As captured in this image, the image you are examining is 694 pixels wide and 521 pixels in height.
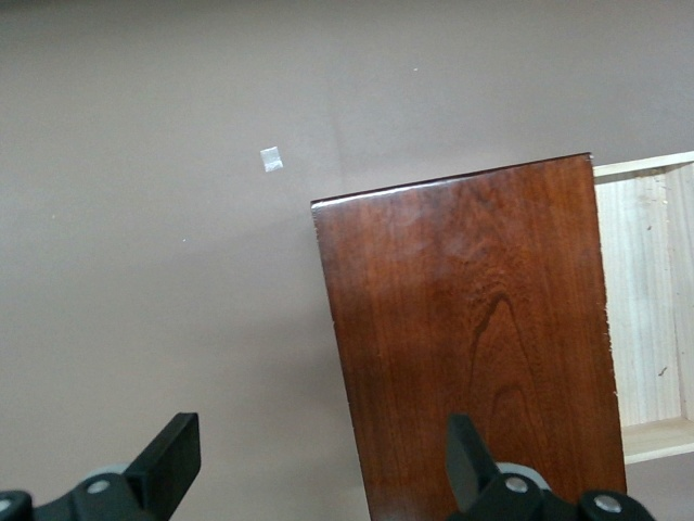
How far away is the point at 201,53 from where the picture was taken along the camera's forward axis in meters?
0.56

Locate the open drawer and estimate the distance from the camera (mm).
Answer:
[651,293], 486 mm

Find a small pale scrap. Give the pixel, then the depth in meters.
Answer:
(272,159), 0.577 meters

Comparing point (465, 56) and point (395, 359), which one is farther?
point (465, 56)

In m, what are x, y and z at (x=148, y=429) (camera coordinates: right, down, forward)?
(-0.300, 0.243, 0.618)

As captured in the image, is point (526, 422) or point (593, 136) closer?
point (526, 422)

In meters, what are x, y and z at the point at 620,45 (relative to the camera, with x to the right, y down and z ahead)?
(0.367, -0.299, 0.565)

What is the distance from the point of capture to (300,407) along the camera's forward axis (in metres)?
0.62

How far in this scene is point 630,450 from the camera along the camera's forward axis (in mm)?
465

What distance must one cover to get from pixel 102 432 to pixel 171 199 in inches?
14.24

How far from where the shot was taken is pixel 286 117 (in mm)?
571

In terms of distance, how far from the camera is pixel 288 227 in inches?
23.13

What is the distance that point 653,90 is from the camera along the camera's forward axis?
1.876 ft

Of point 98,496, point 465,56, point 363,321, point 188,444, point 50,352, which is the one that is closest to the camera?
point 98,496

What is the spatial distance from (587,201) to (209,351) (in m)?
0.51

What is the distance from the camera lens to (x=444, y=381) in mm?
397

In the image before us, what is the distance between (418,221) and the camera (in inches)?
14.92

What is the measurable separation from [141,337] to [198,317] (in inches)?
3.51

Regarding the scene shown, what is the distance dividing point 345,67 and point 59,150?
40.7cm
